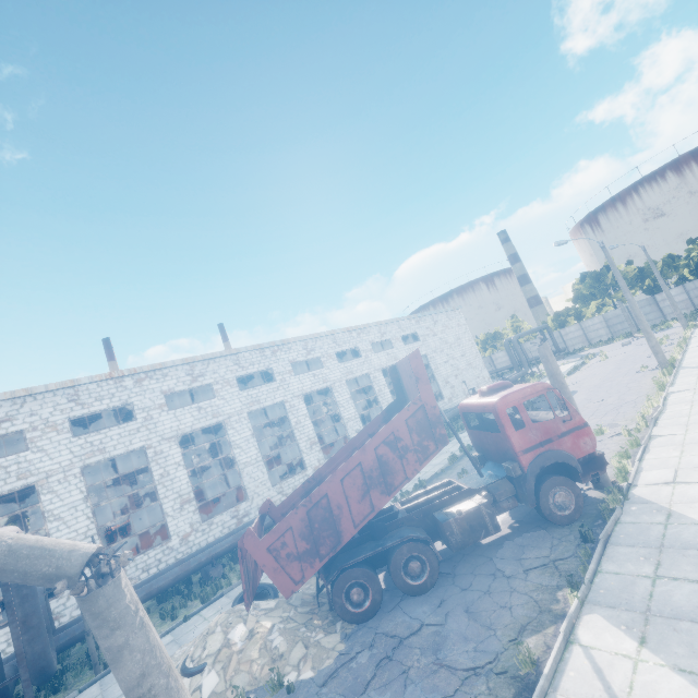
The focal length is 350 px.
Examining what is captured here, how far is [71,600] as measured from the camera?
51.0 feet

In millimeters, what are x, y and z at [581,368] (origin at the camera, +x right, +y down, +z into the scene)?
(22851, 1873, 34250)

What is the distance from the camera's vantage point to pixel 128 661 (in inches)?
121

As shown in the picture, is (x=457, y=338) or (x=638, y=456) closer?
(x=638, y=456)

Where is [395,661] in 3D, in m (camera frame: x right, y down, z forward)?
(0.94, 6.31, 7.05)

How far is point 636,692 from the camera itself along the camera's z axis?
4.88 m

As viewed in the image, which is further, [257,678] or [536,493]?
[536,493]

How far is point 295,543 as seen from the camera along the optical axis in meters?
8.57

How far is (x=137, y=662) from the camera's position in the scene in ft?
10.2

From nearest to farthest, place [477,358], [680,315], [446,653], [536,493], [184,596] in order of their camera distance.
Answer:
[446,653] → [536,493] → [184,596] → [680,315] → [477,358]

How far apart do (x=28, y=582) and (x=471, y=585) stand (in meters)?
8.76

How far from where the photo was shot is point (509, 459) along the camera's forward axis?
9.93 m

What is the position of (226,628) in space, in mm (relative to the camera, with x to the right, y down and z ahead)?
(-3112, 7095, 8852)

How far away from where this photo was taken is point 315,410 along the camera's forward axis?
155 ft

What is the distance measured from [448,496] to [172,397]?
28.8m

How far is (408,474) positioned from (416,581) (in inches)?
104

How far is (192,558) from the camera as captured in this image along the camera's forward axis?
1520cm

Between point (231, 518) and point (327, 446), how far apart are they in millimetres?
10660

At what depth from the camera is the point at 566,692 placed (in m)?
5.23

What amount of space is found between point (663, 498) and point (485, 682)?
265 inches

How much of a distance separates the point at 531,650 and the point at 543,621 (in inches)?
28.4

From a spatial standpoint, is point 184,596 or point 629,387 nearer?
point 184,596

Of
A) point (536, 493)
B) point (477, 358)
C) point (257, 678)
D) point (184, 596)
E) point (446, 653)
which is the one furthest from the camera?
point (477, 358)
